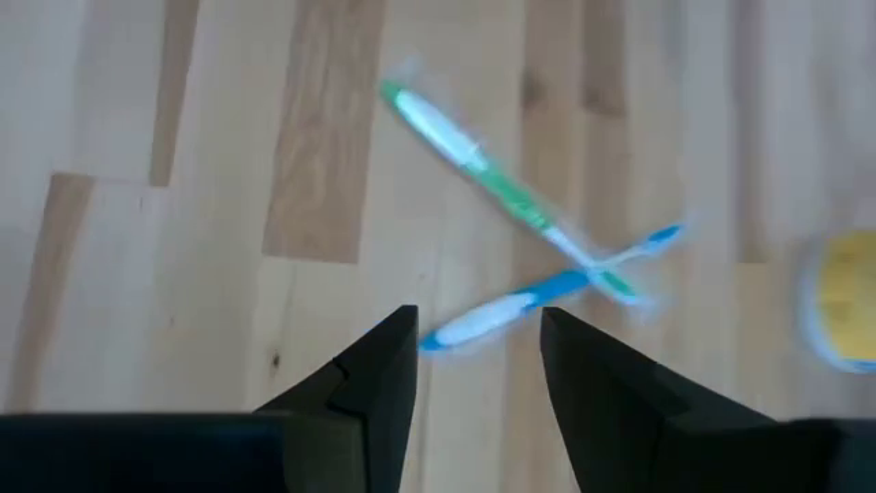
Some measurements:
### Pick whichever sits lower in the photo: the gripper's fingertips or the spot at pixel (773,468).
the spot at pixel (773,468)

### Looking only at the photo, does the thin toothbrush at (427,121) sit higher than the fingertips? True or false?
true

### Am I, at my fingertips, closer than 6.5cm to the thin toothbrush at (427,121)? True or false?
false

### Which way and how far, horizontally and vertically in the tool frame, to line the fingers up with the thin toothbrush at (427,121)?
left: 1.6cm, up: 3.6cm

